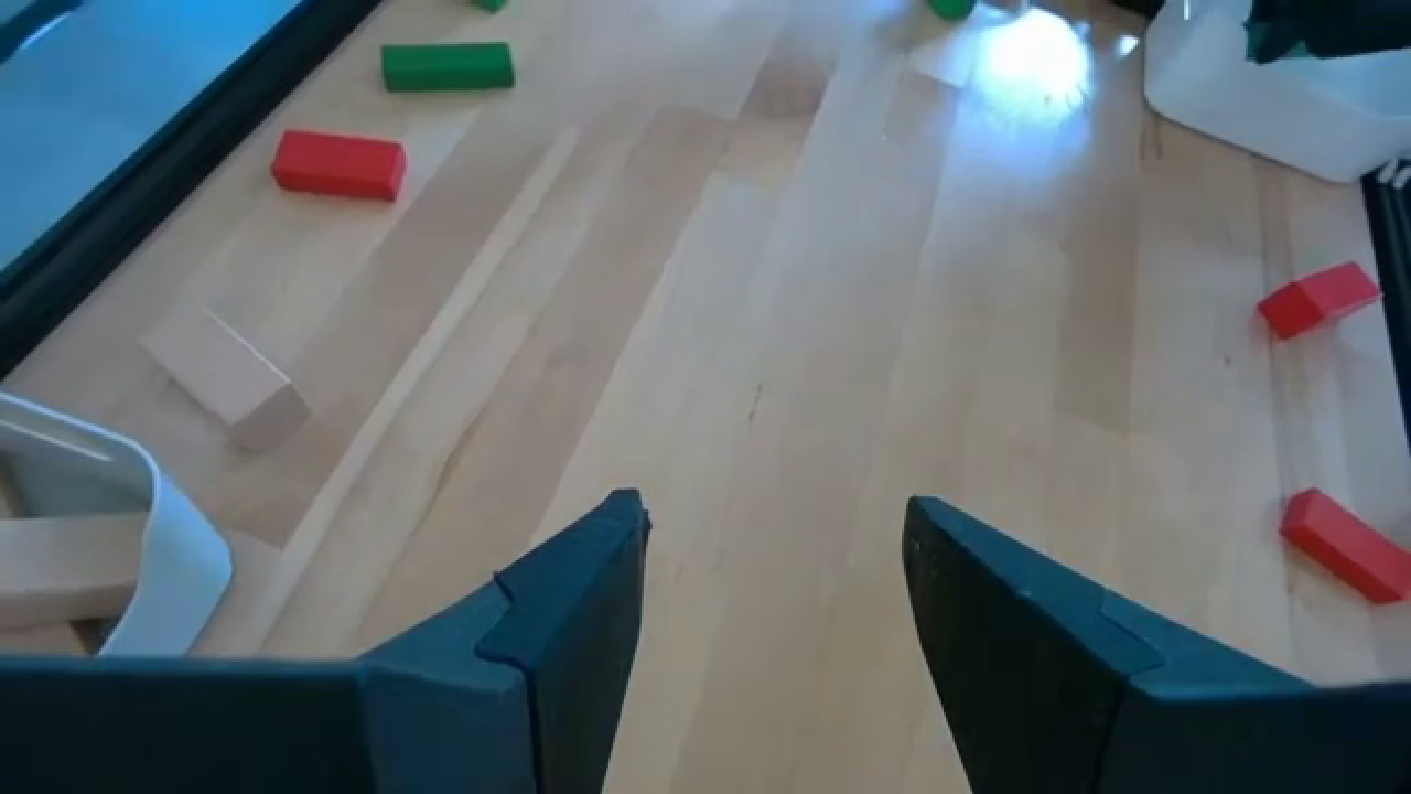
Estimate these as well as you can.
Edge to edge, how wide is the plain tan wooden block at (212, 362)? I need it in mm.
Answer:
31 mm
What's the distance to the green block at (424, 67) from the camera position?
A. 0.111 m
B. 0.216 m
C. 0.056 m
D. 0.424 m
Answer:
D.
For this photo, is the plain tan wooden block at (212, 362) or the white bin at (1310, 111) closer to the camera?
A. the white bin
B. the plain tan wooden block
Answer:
B.
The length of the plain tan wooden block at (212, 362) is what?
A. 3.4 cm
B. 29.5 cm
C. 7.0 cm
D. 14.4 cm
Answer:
C.
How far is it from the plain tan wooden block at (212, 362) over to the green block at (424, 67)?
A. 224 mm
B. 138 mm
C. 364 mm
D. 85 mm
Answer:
A.
